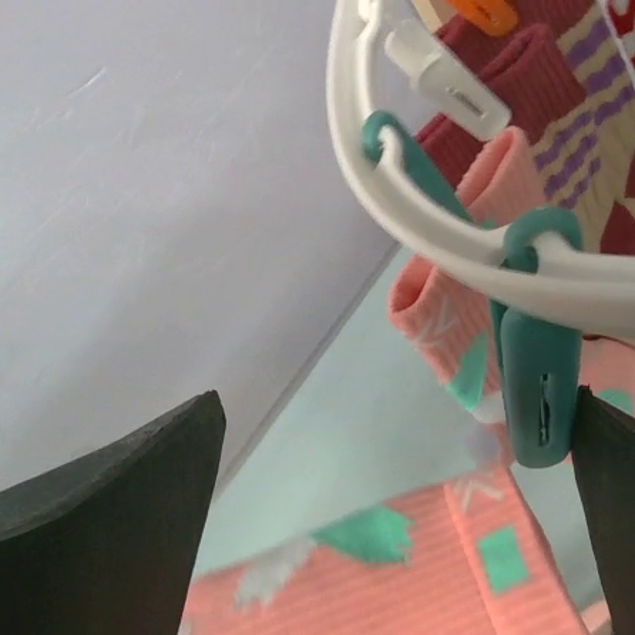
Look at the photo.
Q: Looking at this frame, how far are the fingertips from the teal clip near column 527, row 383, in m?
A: About 0.037 metres from the teal clip near column 527, row 383.
